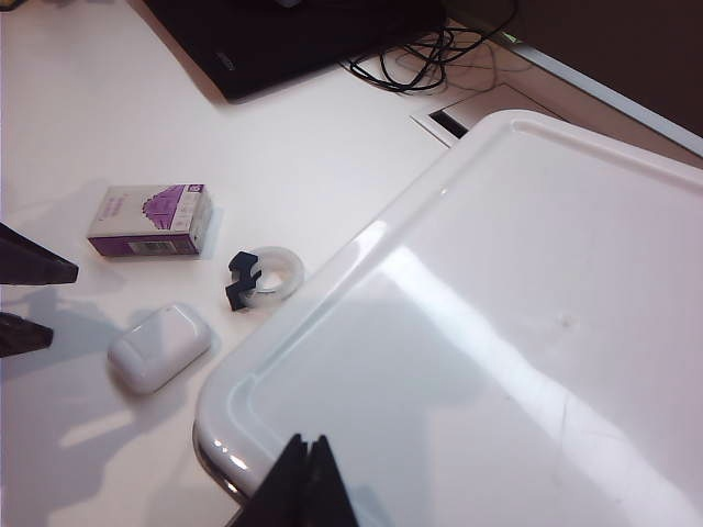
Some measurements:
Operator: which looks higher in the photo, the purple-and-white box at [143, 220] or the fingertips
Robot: the purple-and-white box at [143, 220]
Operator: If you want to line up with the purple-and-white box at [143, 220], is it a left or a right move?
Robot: left
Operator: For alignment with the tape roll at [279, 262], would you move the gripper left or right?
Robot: left
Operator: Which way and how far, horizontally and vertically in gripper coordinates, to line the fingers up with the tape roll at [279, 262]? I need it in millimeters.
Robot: left by 51 mm; down by 103 mm
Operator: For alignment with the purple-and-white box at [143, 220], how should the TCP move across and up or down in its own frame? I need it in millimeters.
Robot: left by 151 mm; down by 81 mm
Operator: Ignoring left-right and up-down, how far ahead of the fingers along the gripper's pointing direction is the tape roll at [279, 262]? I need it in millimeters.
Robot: 236 mm
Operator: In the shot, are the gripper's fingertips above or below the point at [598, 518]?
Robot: above
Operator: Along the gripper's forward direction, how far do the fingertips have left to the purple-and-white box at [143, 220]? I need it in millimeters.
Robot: 258 mm
